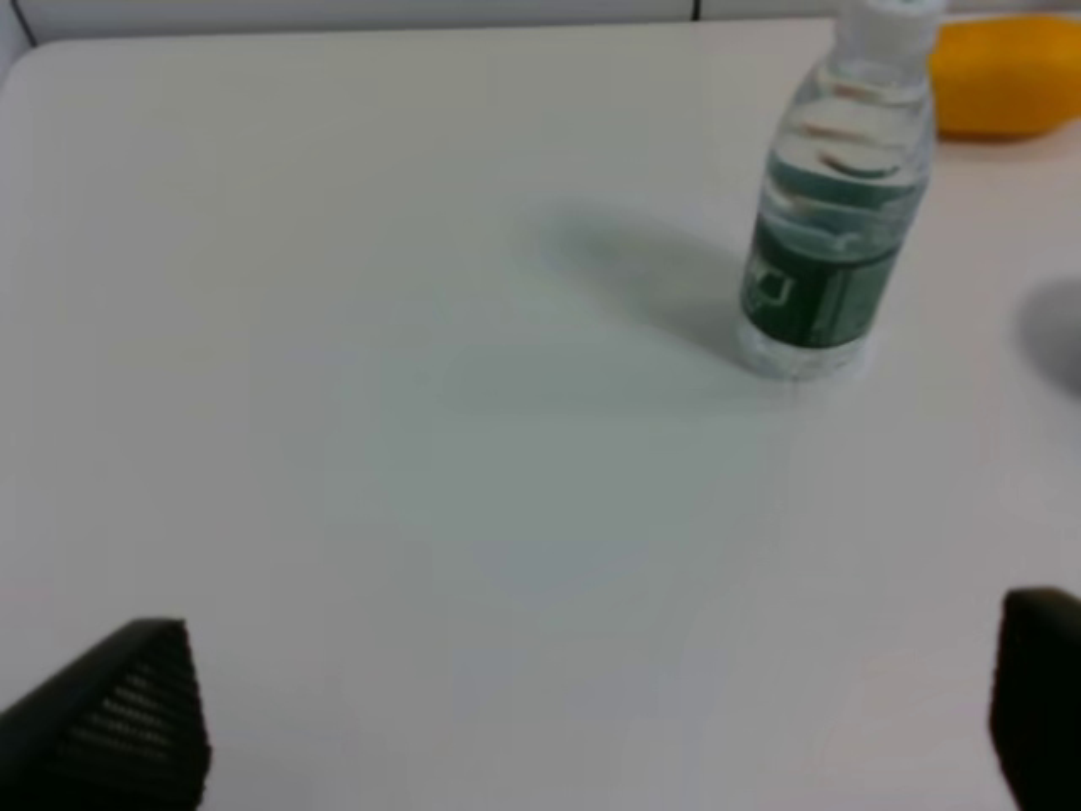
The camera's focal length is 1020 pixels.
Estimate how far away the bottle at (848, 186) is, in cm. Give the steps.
Physical span ~ 5.6 cm
Endpoints: (763, 169), (920, 201)
Span in the image = sqrt((920 - 763)**2 + (201 - 169)**2) = 160 px
Depth = focal length * physical span / span in the image = 1020 * 5.6 / 160 = 35.7 cm
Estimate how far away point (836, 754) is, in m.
0.34
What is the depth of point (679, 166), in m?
0.54
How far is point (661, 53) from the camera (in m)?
0.60
